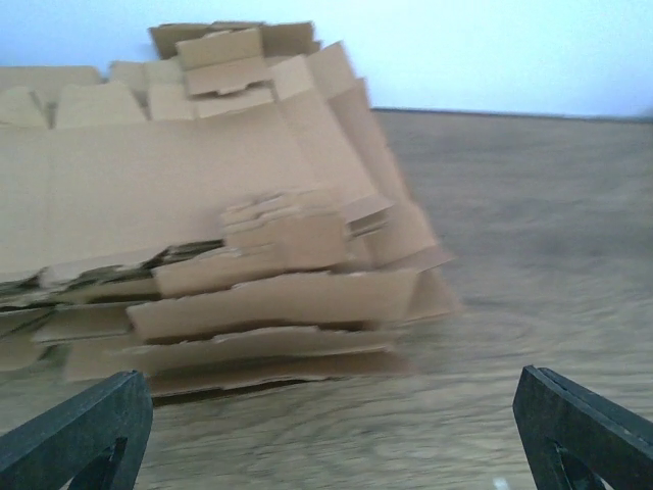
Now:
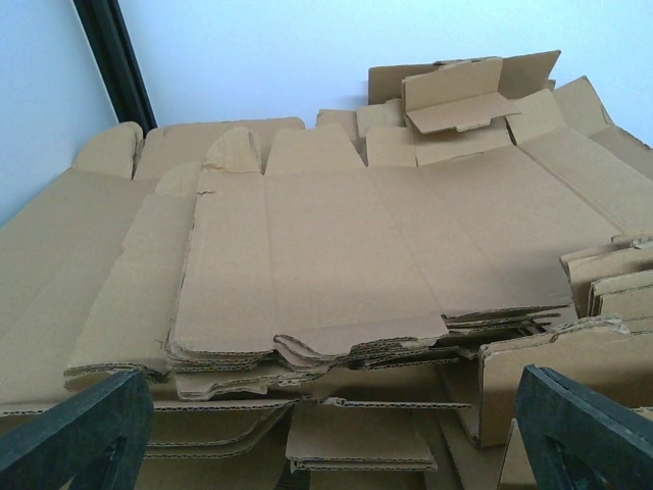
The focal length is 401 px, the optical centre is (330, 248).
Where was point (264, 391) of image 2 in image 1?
[24, 304]
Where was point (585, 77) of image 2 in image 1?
[340, 41]
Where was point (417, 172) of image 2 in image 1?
[194, 124]
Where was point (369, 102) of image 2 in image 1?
[160, 55]
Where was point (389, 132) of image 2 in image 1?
[170, 88]
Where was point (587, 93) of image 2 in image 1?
[339, 56]
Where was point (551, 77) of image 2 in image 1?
[316, 38]
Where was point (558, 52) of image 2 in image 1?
[311, 23]
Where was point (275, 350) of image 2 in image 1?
[35, 277]
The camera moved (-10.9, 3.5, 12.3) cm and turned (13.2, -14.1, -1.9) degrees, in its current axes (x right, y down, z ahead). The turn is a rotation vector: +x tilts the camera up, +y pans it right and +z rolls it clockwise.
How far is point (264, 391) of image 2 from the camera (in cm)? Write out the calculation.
Match in image 1: (24, 304)
Lens distortion: small
Without the rotation = (24, 304) rotated by (-13.2, 14.1, 1.9) degrees = (144, 380)
Parallax in x = 144 - 264 = -120 px
Pixels from centre = 144 - 330 = -186 px
Depth = (focal length * move right - pixels from centre * move ahead) / parallax = (401 * (-10.9) - (-186) * 12.3) / (-120) = (-4370.9 - (-2287.8)) / (-120) = -2083.1 / (-120) = 17.4 cm
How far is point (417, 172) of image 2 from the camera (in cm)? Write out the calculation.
Match in image 1: (194, 124)
Lens distortion: small
Without the rotation = (194, 124) rotated by (-13.2, 14.1, 1.9) degrees = (303, 222)
Parallax in x = 303 - 417 = -114 px
Pixels from centre = 303 - 330 = -27 px
Depth = (focal length * move right - pixels from centre * move ahead) / parallax = (401 * (-10.9) - (-27) * 12.3) / (-114) = (-4370.9 - (-332.1)) / (-114) = -4038.8 / (-114) = 35.4 cm
